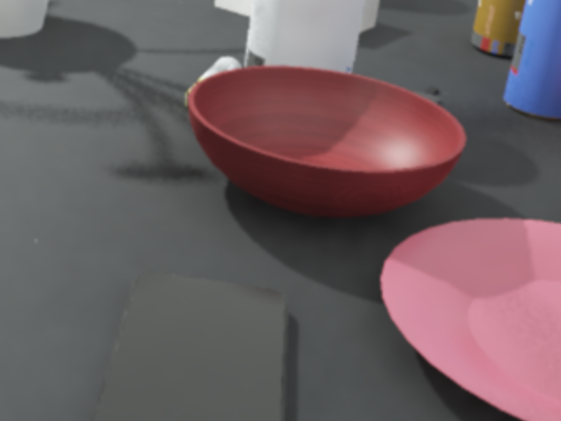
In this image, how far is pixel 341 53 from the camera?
0.709 meters

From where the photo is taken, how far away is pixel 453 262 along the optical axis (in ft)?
1.786

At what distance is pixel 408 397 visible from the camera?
45.5 cm

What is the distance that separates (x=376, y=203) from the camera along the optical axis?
55.9 centimetres

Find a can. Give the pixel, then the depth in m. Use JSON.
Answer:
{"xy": [308, 4], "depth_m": 0.685}
